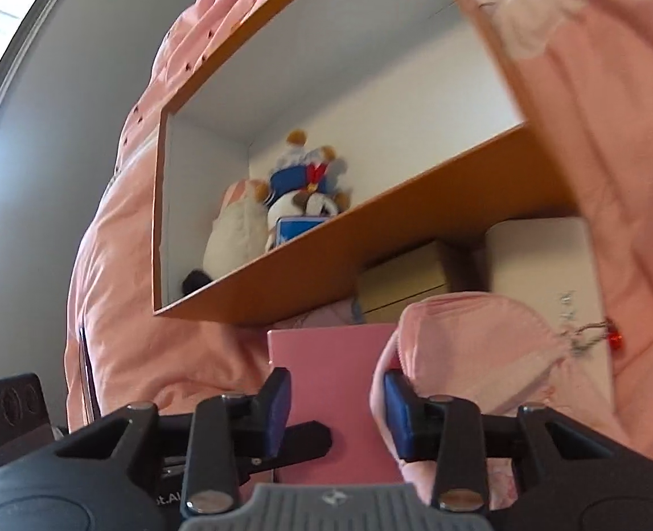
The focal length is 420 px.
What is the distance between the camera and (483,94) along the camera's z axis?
28.0cm

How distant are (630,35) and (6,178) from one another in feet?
5.14

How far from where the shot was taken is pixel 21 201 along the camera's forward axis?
1154 millimetres

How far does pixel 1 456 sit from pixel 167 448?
0.490 ft

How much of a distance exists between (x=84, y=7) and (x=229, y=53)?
60.37 inches

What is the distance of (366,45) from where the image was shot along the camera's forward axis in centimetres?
35.1

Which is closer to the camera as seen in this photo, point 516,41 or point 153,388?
point 516,41

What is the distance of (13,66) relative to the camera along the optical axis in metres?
1.09

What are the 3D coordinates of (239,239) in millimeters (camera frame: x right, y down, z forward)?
(-68, -20, 331)

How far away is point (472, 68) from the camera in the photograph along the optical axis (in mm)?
289

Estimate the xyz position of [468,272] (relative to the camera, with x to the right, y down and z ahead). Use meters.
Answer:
(0.086, 0.004, 0.249)

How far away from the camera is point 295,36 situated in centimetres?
33.1

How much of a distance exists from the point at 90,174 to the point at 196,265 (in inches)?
49.58

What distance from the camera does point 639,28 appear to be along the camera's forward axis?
168 millimetres

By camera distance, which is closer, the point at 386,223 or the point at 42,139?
the point at 386,223

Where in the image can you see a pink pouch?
[481, 349]

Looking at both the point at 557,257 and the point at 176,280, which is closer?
the point at 557,257

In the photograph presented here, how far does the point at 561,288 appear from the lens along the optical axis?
192 mm
